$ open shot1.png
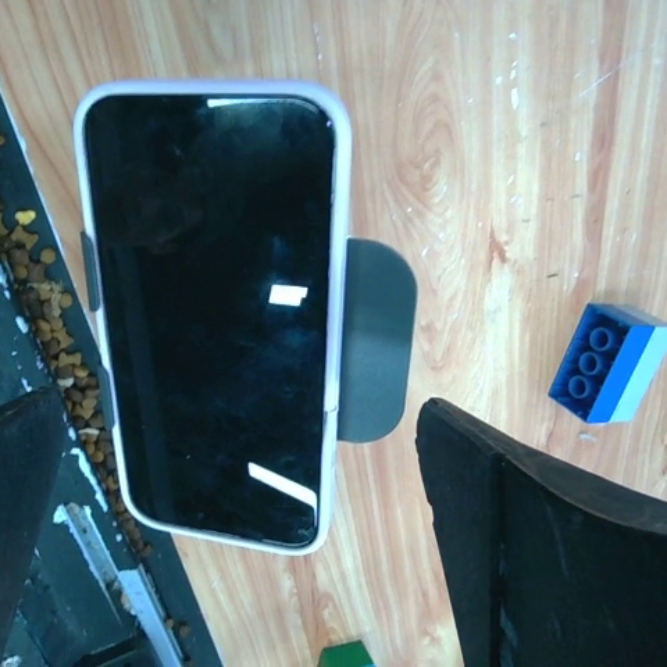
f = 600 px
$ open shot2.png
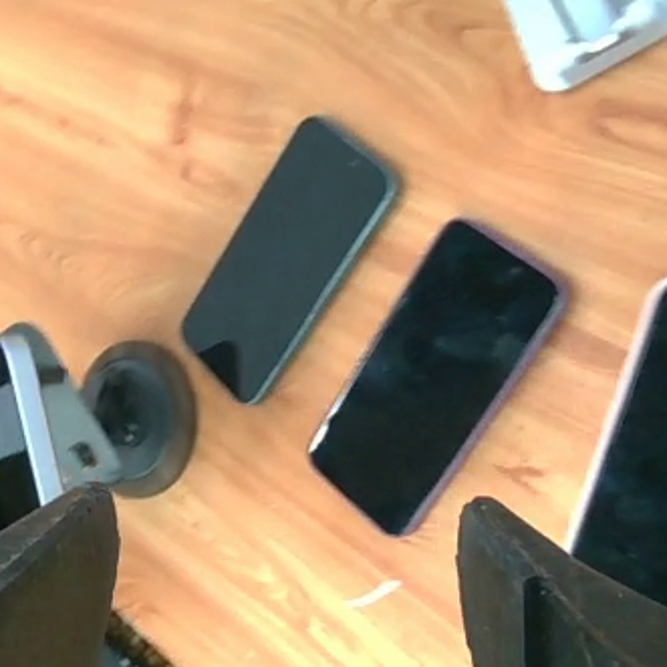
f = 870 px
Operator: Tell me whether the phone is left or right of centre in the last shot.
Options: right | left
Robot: right
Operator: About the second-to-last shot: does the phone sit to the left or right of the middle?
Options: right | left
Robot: left
